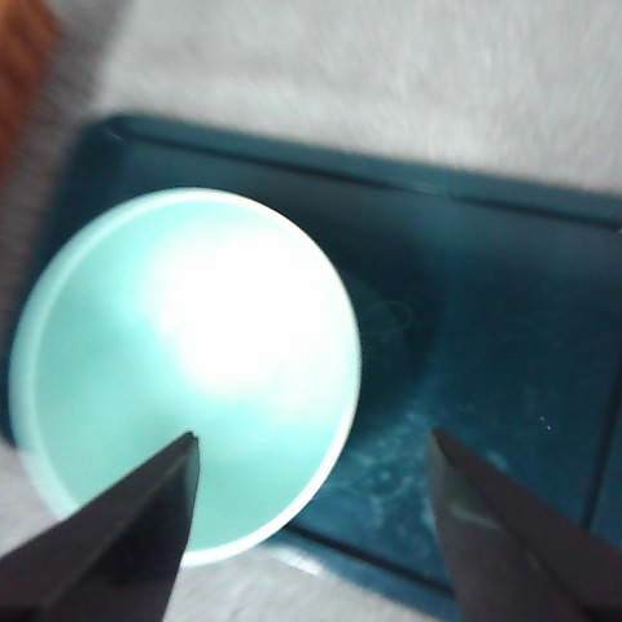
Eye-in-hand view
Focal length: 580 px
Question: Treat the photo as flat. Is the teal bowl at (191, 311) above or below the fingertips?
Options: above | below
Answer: above

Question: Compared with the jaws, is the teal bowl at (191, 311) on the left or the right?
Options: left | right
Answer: left

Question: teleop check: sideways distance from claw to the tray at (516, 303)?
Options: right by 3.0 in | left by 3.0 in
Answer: right by 3.0 in

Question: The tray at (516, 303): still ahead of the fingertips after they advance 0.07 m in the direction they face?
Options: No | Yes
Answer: Yes

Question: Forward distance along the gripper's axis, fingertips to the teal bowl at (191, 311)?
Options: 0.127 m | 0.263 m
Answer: 0.127 m

